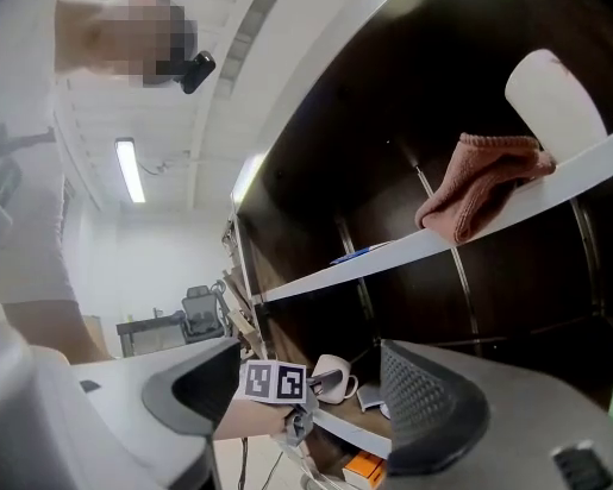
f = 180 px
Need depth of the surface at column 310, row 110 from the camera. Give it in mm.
I'd estimate 241mm.
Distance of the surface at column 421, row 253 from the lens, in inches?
Maybe 5.9in.
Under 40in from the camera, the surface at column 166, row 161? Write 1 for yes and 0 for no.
0
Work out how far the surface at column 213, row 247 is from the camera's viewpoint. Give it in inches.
I'd estimate 126.6in.
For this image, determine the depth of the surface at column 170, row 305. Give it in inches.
Estimated at 97.3in.
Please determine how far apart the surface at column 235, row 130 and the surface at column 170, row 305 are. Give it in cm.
approx 285.7cm
